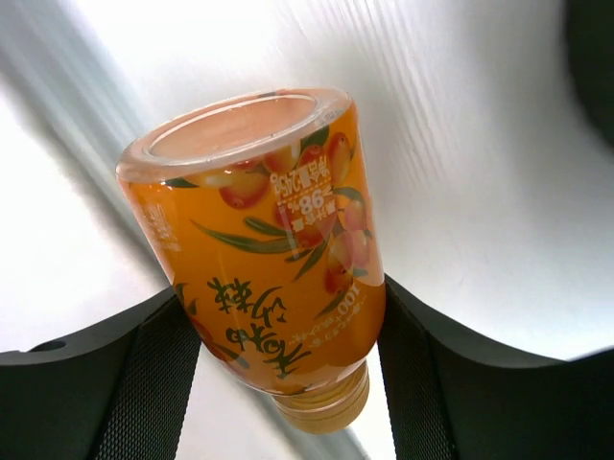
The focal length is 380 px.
Prompt: Which of these is closer to the viewer: the surface at column 306, row 188 or the surface at column 172, row 373?
Response: surface at column 306, row 188

Prompt: In three-dimensional space, how far apart are the surface at column 545, row 79 and the surface at column 288, row 150? Report lengths in centimetres. Number only.
Response: 15.0

Prompt: Estimate how far from the lens the surface at column 4, row 241 is. Report lengths in centimetres. Number only.
Response: 23.3

Prompt: farther from camera: the surface at column 545, row 79 than the surface at column 288, row 150? (Y/N)
Response: Y.

Prompt: i need the depth for the surface at column 39, row 146
Report lengths in centimetres. Number only.
Response: 20.6

Prompt: What's the distance from my viewpoint to the surface at column 505, row 359? Report lengths in centimetres. Number only.
Response: 6.6

Prompt: Find the real distance, not the image one, between the surface at column 39, row 146 and the surface at column 505, row 359. Report lengths in centimetres. Number only.
Response: 24.2

